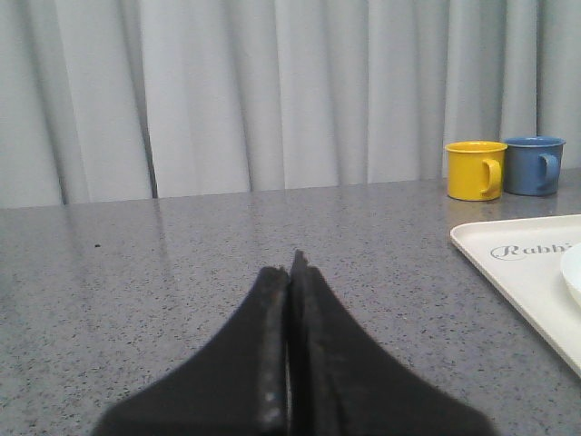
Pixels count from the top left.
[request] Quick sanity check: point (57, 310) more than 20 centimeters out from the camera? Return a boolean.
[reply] True
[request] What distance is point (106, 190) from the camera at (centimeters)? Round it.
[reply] The camera is 72 centimeters from point (106, 190).
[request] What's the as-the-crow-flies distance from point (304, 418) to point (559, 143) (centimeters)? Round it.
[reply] Somewhere around 61 centimeters.
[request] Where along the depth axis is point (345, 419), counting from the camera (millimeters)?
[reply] It's roughly 57 millimeters from the lens.
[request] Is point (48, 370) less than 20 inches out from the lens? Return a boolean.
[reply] True
